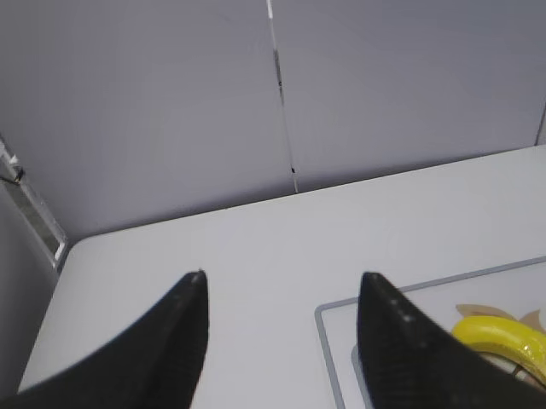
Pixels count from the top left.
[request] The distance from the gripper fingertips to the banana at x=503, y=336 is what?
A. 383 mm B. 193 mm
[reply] A.
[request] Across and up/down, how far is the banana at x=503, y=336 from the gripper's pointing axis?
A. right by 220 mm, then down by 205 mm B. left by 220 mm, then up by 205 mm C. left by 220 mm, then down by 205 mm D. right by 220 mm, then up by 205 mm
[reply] A.
